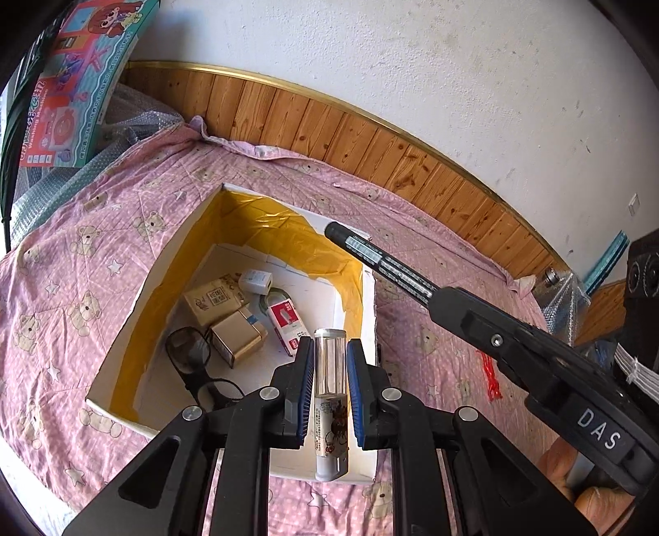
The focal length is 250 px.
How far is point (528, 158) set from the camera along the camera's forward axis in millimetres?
502

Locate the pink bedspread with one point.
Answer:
(82,230)

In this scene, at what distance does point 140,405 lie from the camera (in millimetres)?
196

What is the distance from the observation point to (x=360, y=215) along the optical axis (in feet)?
2.038

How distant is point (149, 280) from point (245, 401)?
0.181 m

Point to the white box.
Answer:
(139,288)

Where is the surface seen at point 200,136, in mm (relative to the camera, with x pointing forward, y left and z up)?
(544, 351, 390)

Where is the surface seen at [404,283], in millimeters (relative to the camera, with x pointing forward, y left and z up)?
(135, -41, -2)

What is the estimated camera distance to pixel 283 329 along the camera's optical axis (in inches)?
12.66

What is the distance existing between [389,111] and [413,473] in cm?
67.2

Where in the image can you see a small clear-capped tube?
(329, 396)

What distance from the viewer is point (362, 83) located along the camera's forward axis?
0.471 meters

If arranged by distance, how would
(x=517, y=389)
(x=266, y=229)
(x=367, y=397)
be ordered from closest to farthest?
(x=367, y=397) < (x=266, y=229) < (x=517, y=389)

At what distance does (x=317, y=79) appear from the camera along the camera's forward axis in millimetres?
475

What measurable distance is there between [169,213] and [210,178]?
0.144 metres

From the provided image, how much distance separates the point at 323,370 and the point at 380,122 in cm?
61.6

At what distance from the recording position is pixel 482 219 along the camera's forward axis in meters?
0.672

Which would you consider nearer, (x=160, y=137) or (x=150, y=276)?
(x=150, y=276)

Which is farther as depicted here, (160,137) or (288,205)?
(160,137)

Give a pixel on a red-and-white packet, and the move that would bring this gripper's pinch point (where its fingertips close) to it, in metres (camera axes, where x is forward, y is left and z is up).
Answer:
(288, 319), offset (0.200, 0.055, -0.018)

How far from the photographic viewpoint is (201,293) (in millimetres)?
297
